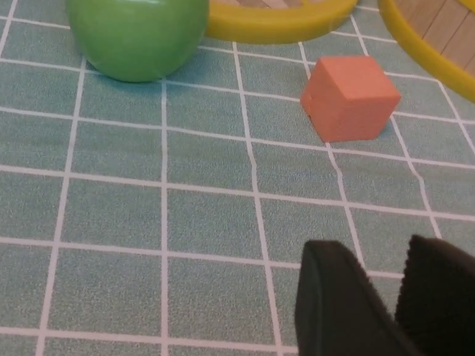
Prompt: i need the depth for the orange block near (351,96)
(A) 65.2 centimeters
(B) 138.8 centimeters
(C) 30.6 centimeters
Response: (C) 30.6 centimeters

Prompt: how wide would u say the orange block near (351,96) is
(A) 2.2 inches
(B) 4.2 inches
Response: (A) 2.2 inches

